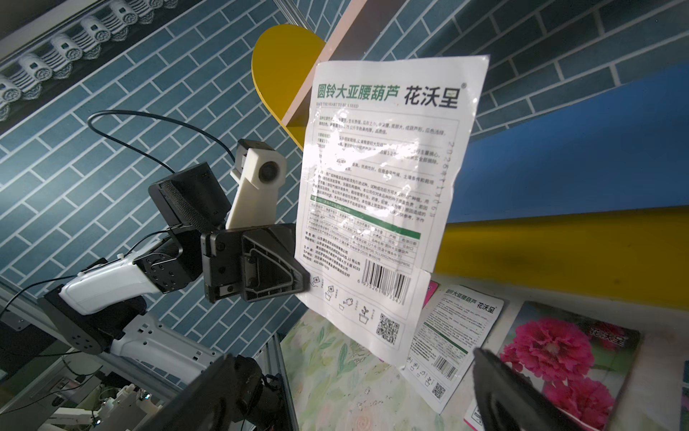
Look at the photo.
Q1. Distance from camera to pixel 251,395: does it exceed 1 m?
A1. No.

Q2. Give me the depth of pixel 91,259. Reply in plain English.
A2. The depth of pixel 91,259 is 62.3 cm.

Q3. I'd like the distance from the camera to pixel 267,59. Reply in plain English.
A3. Measured from the camera, pixel 267,59 is 46.4 cm away.

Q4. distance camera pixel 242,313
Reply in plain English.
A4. Pixel 242,313 appears at a camera distance of 78.5 cm.

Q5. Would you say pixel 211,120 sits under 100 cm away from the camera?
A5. Yes.

